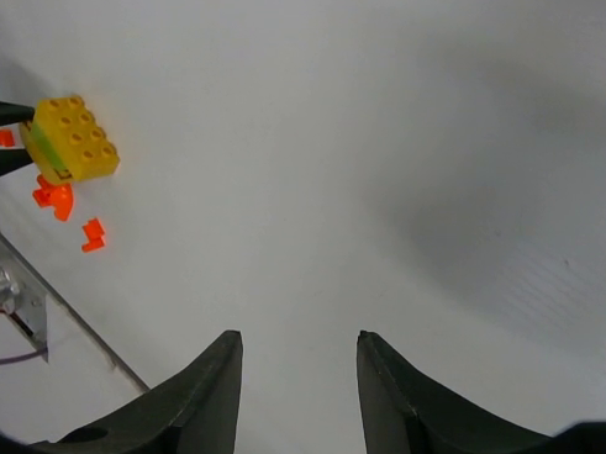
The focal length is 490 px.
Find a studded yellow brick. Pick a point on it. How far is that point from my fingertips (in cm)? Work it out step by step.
Where the fingertips would meet: at (298, 341), depth ~ 14.9 cm
Studded yellow brick: at (69, 147), depth ~ 36.2 cm
Forward = object depth - fingertip depth = 36.2 - 14.9 = 21.3 cm
Right of the fingertips ~ -17.6 cm
Down from the fingertips ~ -11.5 cm
Straight-line distance = sqrt(forward**2 + right**2 + down**2) = sqrt(21.3**2 + (-17.6)**2 + (-11.5)**2) = 29.9 cm
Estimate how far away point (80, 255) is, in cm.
47.4
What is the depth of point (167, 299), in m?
0.41
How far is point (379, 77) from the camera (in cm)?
22.5
